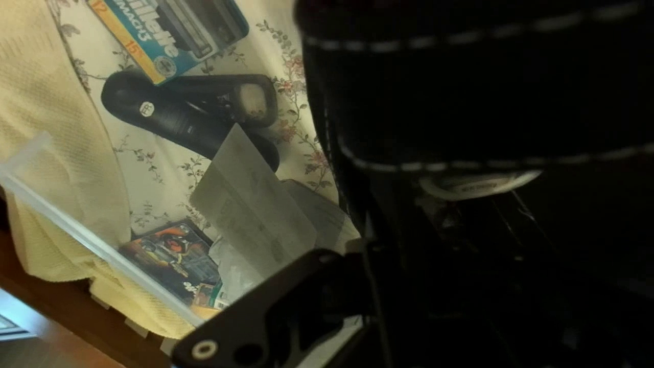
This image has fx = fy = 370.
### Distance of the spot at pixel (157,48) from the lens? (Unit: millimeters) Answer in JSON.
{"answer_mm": 350}

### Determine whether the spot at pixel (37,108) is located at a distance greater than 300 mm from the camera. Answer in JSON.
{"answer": true}

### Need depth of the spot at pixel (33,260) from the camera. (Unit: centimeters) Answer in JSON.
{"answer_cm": 49.6}

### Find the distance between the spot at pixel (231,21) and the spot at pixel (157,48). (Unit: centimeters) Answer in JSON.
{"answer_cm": 7.4}

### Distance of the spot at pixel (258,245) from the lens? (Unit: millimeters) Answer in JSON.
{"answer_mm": 310}

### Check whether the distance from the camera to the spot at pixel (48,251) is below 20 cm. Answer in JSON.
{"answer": false}

